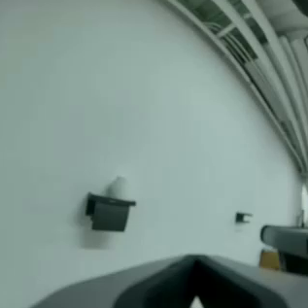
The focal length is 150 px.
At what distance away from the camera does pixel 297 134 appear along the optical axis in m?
1.67

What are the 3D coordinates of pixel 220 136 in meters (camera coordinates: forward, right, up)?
(1.047, 0.492, 0.147)

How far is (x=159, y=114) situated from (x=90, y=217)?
23.43 inches

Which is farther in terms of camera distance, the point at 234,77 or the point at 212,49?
the point at 234,77

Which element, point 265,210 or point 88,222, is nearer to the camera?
point 88,222

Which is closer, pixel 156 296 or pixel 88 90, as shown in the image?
pixel 156 296

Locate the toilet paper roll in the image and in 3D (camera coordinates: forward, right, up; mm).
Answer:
[117,187], at (628, -156, -140)

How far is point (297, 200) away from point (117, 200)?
4.55 m

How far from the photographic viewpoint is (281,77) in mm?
1158

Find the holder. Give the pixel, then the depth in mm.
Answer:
(109, 215), 519 mm

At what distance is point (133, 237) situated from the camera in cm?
63.0

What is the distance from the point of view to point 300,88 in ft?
3.72

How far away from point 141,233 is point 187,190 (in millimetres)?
361

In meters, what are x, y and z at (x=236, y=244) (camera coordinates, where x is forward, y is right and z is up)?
(0.995, 0.705, -0.800)

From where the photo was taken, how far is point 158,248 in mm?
671

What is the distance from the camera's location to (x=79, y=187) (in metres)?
0.57

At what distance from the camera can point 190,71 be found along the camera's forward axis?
98.2 centimetres

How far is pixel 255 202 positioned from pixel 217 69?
54.35 inches

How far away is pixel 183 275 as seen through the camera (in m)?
0.08
